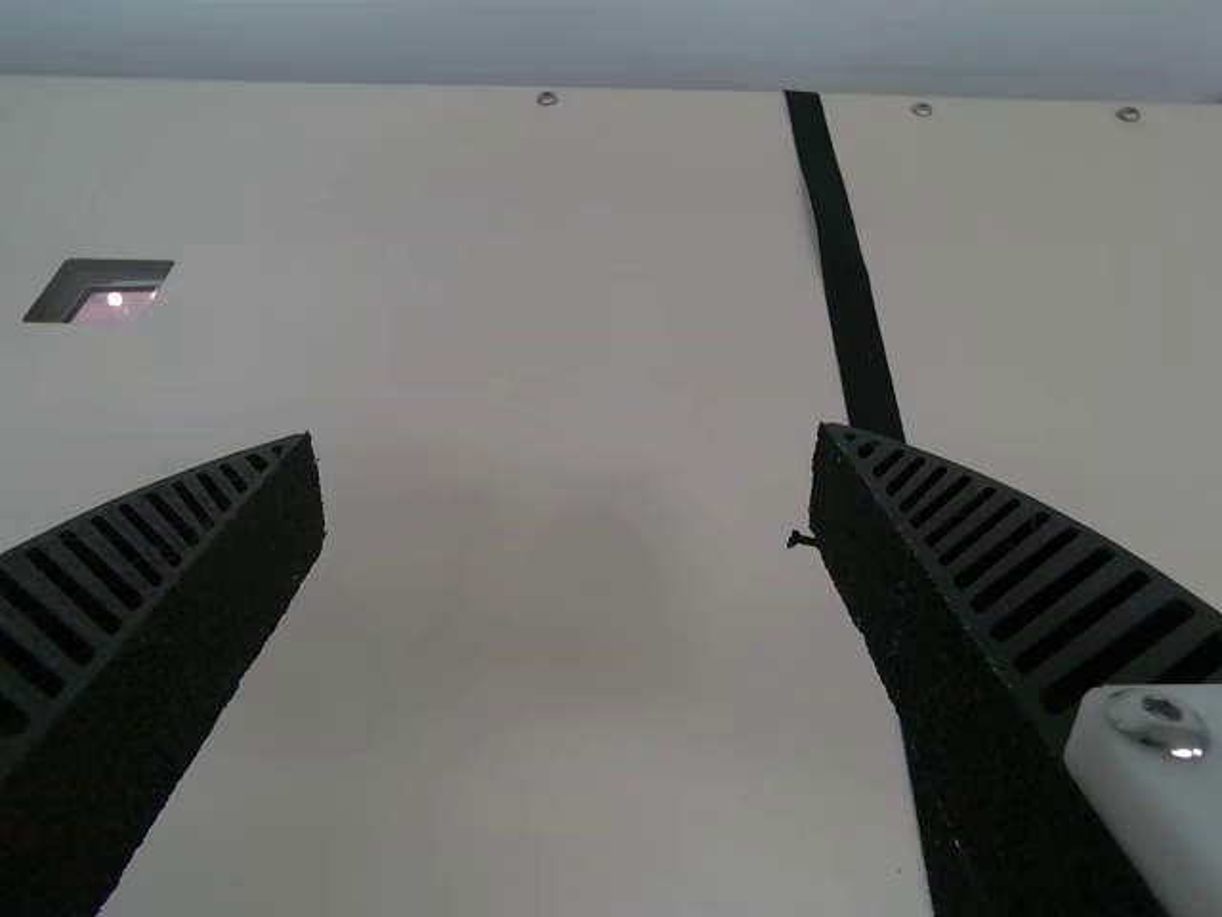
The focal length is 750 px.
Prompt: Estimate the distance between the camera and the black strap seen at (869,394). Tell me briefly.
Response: Close to 0.353 m.

